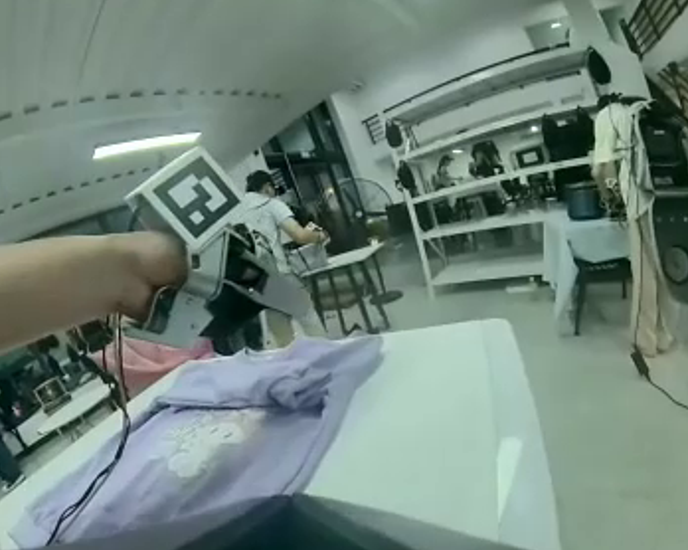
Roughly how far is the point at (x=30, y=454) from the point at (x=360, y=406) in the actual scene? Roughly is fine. 4491 mm
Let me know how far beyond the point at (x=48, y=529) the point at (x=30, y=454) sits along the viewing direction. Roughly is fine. 1765 mm
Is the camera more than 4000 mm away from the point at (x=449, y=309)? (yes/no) no
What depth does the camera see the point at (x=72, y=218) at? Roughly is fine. 3303 mm
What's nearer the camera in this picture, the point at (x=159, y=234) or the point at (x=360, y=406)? the point at (x=159, y=234)
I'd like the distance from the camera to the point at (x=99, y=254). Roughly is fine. 197 mm
